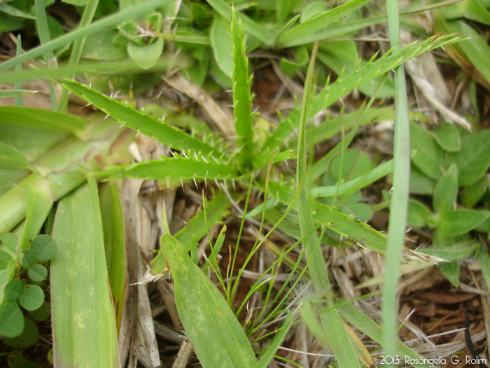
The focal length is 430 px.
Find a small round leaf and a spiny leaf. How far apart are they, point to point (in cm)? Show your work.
Small round leaf: pixel (24, 336), depth ≈ 12.2 cm
Spiny leaf: pixel (241, 96), depth ≈ 12.2 cm
Difference across the image ≈ 9.1 cm
Depth difference = 12.2 − 12.2 = 0.0 cm
Total distance = √(difference across the image² + depth difference²) = √(9.1² + 0.0²) = 9.1 cm
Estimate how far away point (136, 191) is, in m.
0.142
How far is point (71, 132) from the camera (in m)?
0.135
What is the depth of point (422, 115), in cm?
15.3
